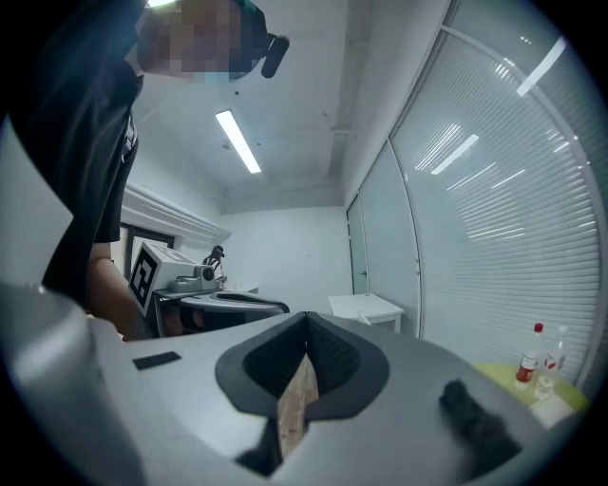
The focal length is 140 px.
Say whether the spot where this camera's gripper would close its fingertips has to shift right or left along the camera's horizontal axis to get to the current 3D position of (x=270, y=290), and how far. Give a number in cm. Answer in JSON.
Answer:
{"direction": "left", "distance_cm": 75.7}

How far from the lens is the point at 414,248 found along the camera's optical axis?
0.987m

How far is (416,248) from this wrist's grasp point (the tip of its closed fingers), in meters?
1.227

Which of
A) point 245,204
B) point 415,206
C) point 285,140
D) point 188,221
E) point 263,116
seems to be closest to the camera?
point 415,206

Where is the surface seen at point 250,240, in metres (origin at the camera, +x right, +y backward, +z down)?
(-1.262, -3.140, -0.027)

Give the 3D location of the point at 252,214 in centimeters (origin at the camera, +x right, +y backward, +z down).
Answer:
(-126.2, -323.3, -63.4)

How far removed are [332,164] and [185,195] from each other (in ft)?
10.193

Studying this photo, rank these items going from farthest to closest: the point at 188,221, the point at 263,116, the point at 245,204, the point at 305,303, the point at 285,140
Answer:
the point at 245,204, the point at 305,303, the point at 285,140, the point at 188,221, the point at 263,116

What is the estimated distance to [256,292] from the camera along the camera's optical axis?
116.22 inches

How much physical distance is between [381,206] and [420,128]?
914mm

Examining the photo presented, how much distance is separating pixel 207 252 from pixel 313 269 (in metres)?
2.417

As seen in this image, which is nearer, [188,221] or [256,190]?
[188,221]

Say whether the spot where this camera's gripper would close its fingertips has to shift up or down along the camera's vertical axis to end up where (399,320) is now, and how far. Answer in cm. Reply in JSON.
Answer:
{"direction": "down", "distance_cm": 62.9}

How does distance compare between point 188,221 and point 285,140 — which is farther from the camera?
point 285,140

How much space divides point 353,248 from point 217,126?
127.22 inches

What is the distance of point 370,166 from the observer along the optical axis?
1.630 meters

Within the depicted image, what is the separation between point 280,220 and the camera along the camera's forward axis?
3.182 metres

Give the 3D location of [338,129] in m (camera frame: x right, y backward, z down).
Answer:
(0.587, -2.136, -2.002)

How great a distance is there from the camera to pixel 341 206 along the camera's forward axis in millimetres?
3160

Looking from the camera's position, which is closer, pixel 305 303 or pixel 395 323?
pixel 395 323

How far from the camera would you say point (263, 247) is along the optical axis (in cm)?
310.5

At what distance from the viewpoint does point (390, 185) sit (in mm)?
1270

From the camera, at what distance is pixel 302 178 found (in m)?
3.317

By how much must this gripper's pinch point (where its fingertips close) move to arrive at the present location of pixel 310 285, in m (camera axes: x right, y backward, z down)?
(0.101, -2.827, 0.862)

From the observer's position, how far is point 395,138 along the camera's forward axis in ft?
3.402

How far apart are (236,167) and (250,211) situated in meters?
1.040

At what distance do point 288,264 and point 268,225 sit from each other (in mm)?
991
